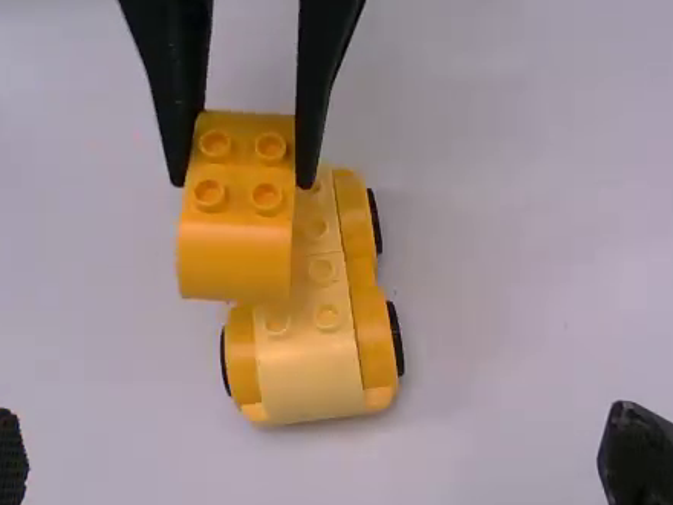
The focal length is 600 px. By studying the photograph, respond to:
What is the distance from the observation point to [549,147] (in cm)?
25.8

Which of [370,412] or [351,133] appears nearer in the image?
[370,412]

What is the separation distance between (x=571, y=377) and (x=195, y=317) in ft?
0.461

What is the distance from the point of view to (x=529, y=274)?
23.4 cm

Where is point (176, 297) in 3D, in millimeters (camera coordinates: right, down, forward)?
(-65, 18, 242)

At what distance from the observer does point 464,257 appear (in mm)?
239

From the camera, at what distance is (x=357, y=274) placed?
0.206 m

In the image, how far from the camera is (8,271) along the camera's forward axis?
254 millimetres

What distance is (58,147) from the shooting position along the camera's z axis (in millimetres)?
283

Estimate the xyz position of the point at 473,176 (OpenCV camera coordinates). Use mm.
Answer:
(58, -32, 255)

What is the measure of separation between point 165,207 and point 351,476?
0.449 ft

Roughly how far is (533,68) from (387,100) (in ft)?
0.227

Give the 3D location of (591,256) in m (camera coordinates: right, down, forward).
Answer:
(0.097, 0.001, 0.235)

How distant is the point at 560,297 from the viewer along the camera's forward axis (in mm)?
228

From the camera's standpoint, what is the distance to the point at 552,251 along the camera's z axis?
237 millimetres

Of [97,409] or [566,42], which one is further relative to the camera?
[566,42]

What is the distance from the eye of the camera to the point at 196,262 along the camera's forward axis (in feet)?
0.537

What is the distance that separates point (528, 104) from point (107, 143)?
0.647 ft

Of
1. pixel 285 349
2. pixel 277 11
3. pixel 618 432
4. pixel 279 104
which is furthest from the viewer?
pixel 277 11

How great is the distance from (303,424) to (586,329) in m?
0.107

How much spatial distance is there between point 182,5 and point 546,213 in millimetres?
160

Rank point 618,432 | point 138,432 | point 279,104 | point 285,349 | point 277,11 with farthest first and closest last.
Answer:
point 277,11, point 279,104, point 138,432, point 285,349, point 618,432

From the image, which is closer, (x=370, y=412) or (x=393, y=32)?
(x=370, y=412)
